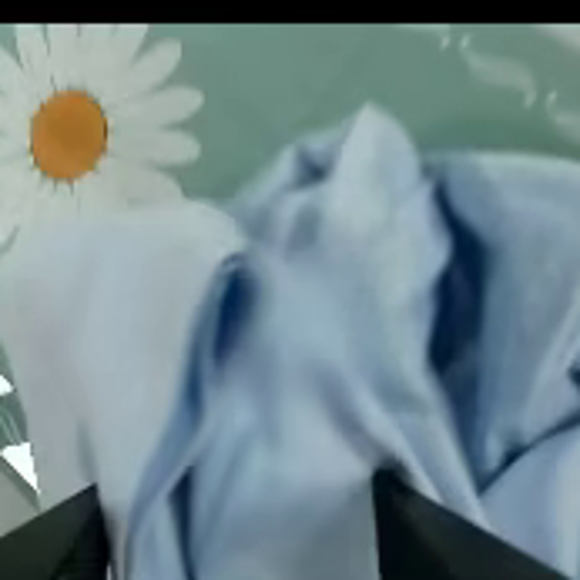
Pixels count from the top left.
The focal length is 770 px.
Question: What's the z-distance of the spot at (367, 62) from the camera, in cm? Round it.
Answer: 28 cm

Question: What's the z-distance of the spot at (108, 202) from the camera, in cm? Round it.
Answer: 32 cm

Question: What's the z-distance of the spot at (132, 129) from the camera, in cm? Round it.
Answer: 31 cm

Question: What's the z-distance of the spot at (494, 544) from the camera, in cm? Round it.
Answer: 15 cm

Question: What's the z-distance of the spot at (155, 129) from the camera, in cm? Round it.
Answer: 31 cm

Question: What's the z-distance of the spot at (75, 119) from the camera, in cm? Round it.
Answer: 32 cm

